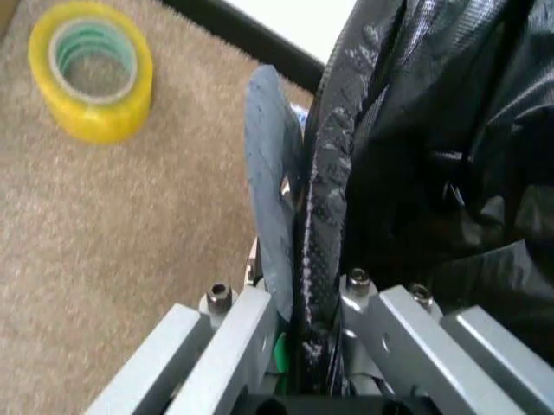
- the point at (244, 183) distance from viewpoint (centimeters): 41
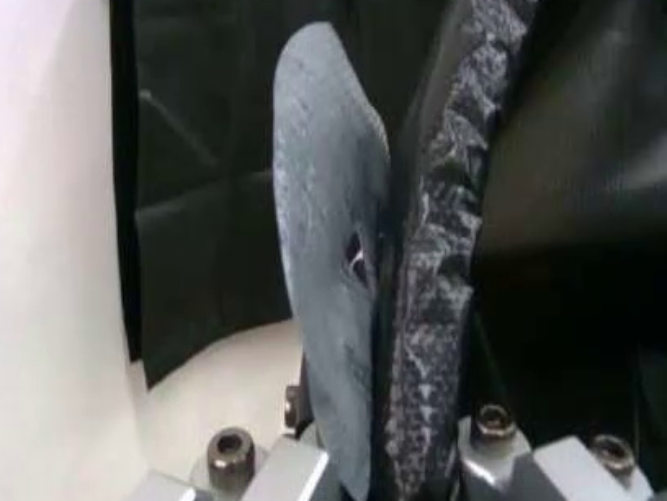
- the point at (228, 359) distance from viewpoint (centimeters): 52
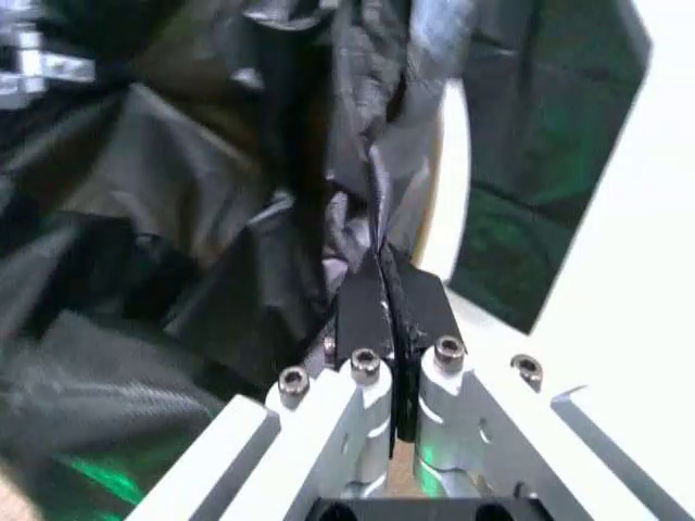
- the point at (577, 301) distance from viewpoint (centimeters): 45
